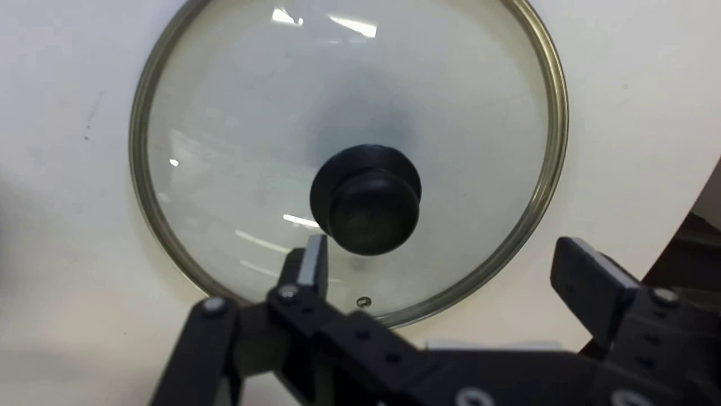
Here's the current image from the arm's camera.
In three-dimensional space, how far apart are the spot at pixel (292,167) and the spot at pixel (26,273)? About 6.9 inches
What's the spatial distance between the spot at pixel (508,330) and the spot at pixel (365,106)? About 8.8 inches
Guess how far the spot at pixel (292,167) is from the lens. About 9.6 inches
